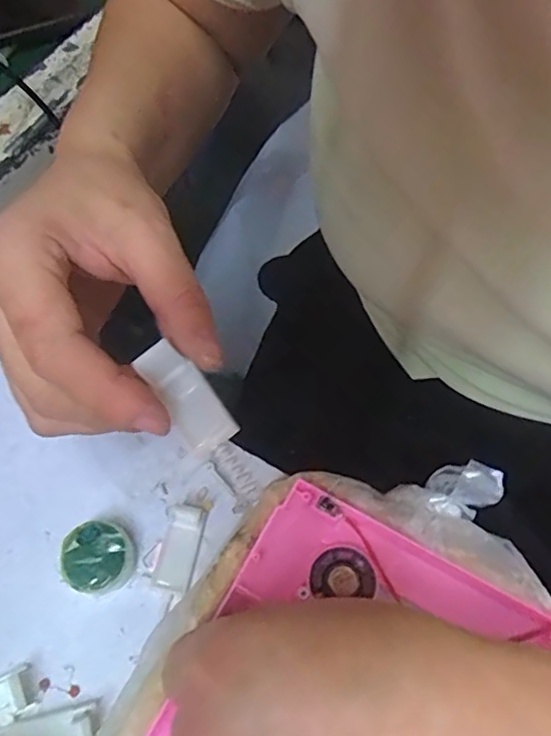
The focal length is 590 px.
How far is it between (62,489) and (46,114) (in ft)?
0.904

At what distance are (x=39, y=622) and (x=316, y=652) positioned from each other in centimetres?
17.6

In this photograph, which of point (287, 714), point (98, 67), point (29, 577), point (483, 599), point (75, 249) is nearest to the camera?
point (287, 714)

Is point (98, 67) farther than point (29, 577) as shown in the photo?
Yes

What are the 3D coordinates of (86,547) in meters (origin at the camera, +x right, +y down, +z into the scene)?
(-0.090, 0.086, 0.279)

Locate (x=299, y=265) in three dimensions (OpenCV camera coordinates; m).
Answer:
(0.021, -0.092, 0.526)

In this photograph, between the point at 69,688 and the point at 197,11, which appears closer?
the point at 69,688

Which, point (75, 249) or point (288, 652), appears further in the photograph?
point (75, 249)

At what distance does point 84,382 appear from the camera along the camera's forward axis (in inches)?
7.26

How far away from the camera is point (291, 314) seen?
52.9 centimetres

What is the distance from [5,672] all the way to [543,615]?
0.792 feet

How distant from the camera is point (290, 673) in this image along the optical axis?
161mm

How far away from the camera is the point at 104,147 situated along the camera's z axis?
24.6 centimetres

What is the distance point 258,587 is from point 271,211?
1.889 feet

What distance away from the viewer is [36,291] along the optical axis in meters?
0.186

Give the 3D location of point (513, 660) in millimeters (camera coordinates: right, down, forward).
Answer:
(65, 80, 160)

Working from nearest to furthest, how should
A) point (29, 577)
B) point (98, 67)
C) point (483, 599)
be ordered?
point (483, 599) → point (29, 577) → point (98, 67)

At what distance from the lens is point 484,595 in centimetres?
25.4

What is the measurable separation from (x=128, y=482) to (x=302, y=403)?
9.71 inches

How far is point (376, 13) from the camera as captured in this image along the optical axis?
0.204 m

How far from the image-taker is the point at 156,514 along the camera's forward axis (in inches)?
11.89

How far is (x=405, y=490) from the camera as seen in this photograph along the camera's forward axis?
284 mm

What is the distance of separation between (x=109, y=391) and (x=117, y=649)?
15.5cm
